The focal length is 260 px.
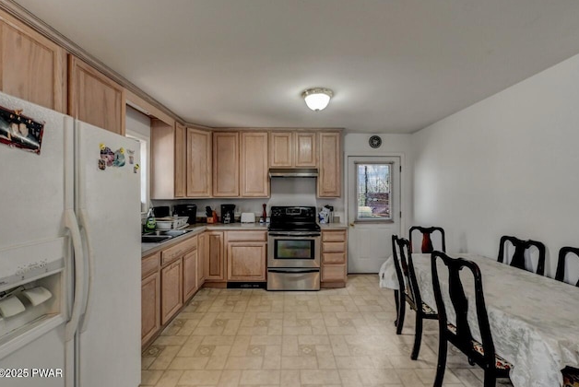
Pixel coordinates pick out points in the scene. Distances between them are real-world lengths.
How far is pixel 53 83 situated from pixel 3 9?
0.38 metres

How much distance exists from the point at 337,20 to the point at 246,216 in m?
3.07

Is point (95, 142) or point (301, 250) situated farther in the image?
point (301, 250)

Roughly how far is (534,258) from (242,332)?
264 cm

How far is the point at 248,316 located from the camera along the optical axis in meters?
2.89

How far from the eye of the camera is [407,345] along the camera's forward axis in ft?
7.70

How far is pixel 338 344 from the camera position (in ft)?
7.75

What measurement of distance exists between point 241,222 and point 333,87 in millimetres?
2522

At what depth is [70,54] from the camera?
5.71 ft

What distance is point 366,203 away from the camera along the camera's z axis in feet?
14.5

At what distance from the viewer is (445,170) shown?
11.1ft

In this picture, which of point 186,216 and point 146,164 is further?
point 186,216

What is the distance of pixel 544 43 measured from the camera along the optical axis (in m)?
1.71

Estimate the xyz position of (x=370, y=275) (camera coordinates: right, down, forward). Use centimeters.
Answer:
(134, 136, 434)

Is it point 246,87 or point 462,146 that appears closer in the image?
point 246,87

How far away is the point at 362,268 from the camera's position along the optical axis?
4375 mm

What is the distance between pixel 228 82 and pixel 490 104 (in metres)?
2.60

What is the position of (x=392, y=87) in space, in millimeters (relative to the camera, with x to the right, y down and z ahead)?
(964, -999, 2443)

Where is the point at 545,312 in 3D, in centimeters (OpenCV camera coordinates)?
(133, 62, 136)

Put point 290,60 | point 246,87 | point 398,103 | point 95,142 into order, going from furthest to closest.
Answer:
point 398,103
point 246,87
point 290,60
point 95,142

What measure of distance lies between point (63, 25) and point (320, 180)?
3.20 metres

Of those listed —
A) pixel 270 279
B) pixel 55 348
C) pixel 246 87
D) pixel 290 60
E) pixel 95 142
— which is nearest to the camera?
pixel 55 348

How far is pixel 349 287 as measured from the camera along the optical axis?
12.4 ft
